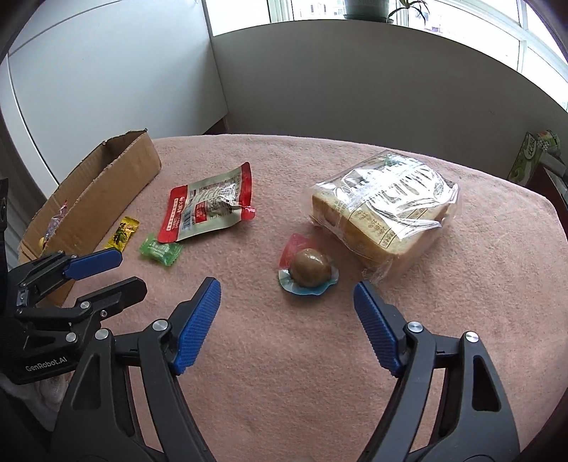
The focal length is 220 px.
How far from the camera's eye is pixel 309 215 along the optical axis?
184mm

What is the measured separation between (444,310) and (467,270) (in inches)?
1.77

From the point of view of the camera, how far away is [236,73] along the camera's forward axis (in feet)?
1.96

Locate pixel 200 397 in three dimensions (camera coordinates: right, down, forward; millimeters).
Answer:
(-53, 108, 97)

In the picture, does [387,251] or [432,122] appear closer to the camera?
[387,251]

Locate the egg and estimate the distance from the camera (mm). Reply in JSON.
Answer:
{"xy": [311, 273], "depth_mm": 137}

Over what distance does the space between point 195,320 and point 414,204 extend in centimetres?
14.5

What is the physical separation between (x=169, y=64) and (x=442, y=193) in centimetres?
66.7

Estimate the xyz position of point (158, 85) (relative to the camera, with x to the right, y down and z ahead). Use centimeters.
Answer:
(-33.3, -36.3, 41.6)

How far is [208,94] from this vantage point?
1.992 feet

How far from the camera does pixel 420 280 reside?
5.25 inches

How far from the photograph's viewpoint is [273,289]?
5.77 inches

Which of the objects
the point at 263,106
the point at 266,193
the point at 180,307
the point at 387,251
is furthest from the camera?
the point at 263,106

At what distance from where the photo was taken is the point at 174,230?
0.19 m

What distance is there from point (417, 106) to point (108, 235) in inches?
30.14

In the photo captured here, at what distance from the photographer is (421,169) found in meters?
0.15

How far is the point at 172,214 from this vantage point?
0.21 meters

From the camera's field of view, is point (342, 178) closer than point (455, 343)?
No
